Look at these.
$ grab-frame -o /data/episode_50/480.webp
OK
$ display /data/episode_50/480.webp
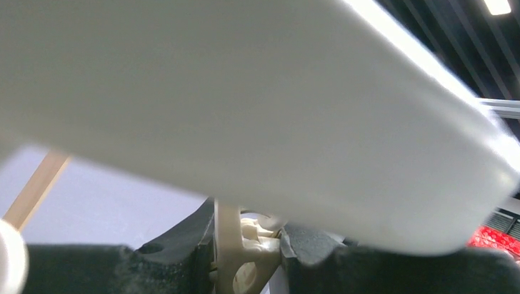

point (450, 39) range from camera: 7.5 feet
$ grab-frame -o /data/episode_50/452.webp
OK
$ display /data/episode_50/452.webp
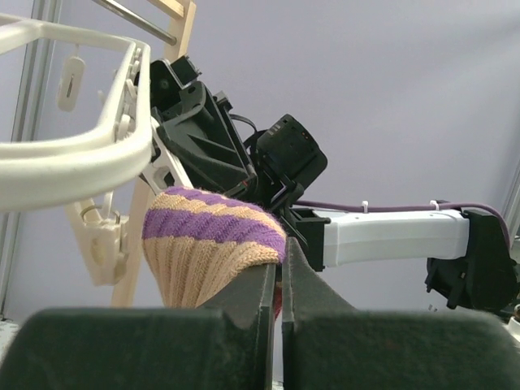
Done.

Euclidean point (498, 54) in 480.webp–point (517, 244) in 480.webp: 6.1 feet
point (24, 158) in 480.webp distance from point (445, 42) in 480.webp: 8.8 feet
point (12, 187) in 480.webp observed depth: 2.0 feet
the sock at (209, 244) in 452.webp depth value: 0.4 feet
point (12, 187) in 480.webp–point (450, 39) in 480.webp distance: 8.8 feet
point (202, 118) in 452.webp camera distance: 0.9 feet
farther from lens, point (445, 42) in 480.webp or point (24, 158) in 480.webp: point (445, 42) in 480.webp
